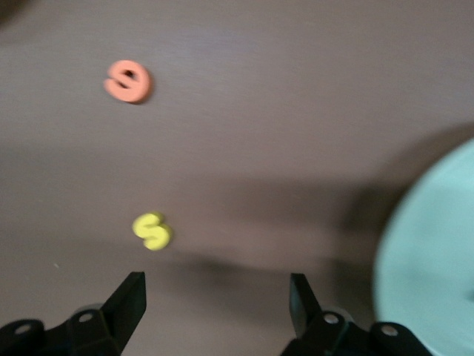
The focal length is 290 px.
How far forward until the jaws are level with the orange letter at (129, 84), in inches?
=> 1.3 in
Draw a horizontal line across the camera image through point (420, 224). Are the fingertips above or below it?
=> below
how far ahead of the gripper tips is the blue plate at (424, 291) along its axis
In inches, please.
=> 1.0 in
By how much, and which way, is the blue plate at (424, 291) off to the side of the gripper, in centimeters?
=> right 13.7 cm
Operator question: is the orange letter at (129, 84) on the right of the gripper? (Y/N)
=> N
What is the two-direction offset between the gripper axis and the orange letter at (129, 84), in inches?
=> left 2.3 in, up 4.6 in
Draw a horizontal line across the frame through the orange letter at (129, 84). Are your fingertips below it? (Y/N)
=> Y
